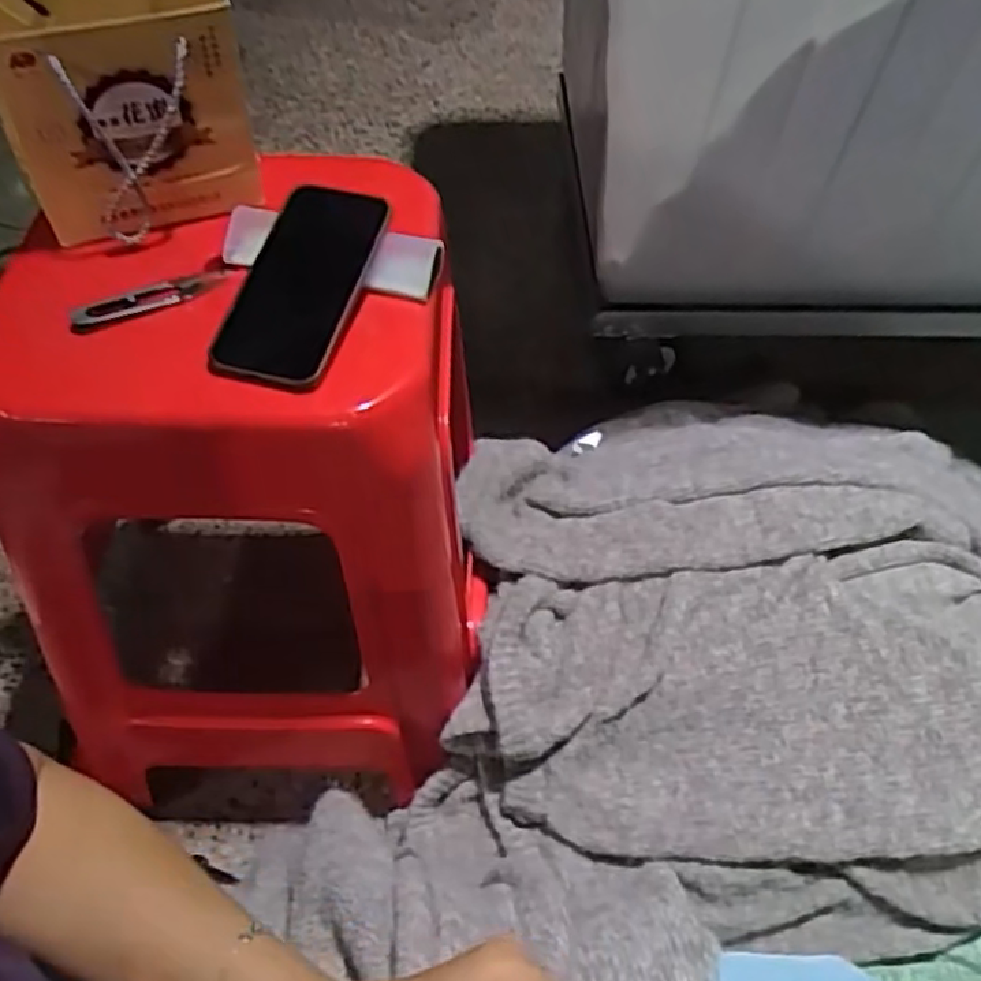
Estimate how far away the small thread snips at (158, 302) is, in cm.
61.2
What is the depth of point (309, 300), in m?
0.592
